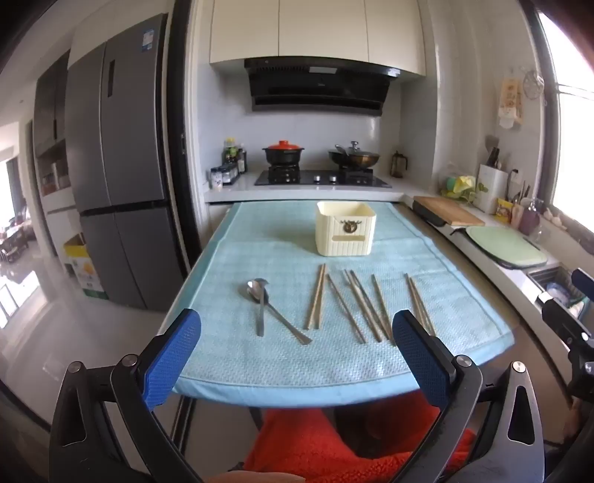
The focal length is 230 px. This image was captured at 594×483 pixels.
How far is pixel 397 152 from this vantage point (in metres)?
1.416

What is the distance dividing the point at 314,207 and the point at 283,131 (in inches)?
30.70

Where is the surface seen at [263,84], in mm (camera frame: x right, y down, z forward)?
(-198, -991, 1147)

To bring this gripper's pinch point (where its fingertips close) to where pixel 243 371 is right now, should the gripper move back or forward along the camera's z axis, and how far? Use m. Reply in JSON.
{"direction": "forward", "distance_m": 0.203}

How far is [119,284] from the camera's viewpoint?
1.280 metres

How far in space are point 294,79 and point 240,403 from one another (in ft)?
4.967

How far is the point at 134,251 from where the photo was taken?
115.0 centimetres

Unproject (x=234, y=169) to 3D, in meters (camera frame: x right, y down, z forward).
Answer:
(-0.368, -0.460, 1.295)

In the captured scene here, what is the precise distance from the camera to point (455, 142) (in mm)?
1015

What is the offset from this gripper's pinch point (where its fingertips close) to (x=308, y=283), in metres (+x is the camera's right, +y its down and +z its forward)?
(0.032, 0.056, 0.422)

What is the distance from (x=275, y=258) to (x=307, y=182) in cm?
68.7

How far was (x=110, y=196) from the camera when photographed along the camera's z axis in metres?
0.985

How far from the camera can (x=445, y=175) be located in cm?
105.7

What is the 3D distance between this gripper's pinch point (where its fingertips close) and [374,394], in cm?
30.2

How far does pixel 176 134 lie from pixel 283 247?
2.409ft

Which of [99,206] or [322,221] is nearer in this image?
[322,221]

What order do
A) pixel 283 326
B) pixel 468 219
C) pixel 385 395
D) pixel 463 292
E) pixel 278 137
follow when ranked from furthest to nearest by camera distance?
pixel 278 137 → pixel 468 219 → pixel 463 292 → pixel 283 326 → pixel 385 395

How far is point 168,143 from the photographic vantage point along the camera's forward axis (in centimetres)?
87.7

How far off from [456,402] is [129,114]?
136.0 cm

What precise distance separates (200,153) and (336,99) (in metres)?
0.933

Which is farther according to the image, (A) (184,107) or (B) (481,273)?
(A) (184,107)

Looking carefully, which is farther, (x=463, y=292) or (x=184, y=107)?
(x=184, y=107)

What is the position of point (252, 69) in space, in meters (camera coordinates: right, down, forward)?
(-0.240, -0.987, 0.990)

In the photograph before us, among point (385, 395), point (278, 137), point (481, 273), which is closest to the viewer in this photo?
point (385, 395)

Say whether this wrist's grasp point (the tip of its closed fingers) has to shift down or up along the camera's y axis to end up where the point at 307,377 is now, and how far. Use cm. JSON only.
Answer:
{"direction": "down", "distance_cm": 17.7}

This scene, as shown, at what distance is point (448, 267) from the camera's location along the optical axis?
1.956 feet

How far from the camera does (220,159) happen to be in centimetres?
133.8
